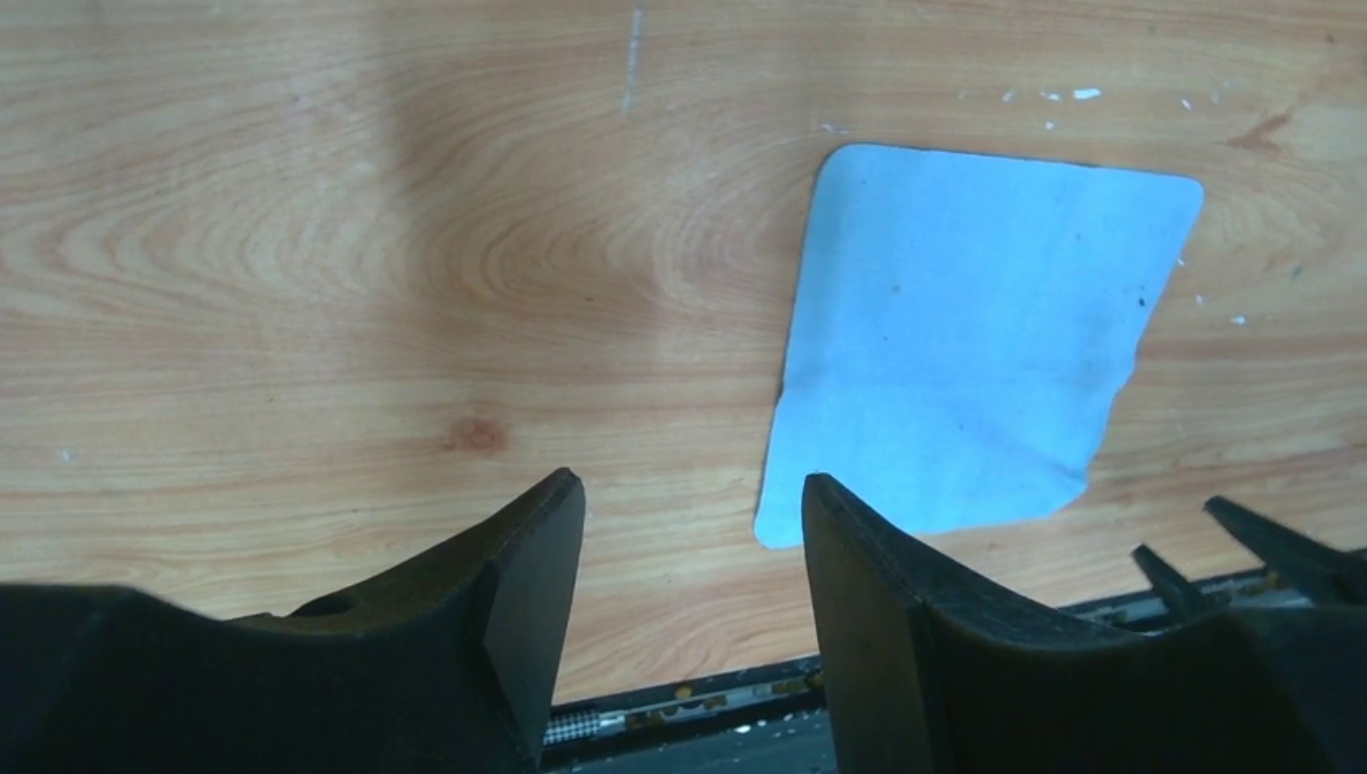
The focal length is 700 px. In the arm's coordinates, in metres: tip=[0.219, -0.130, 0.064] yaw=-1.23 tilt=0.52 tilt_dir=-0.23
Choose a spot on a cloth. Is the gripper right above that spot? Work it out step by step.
Cloth: pixel (968, 339)
Going straight down, the gripper lands at: (635, 376)
Gap right in the image ≈ 0.111 m
Gap up in the image ≈ 0.001 m
Image right, in the arm's axes = (cos(yaw), sin(yaw)) = (cos(-1.23), sin(-1.23)) = (0.334, -0.942)
Image up, in the arm's axes = (-sin(yaw), cos(yaw)) = (0.942, 0.334)
Move = gap right · image right + gap up · image up = 0.111 · (0.334, -0.942) + 0.001 · (0.942, 0.334) = (0.038, -0.104) m
Target = tip + move = (0.219, -0.130) + (0.038, -0.104) = (0.257, -0.234) m
Distance to move = √(0.038² + (-0.104)²) = 0.111 m
Lined up (within 0.02 m)? 0.111 ≥ 0.02, so no
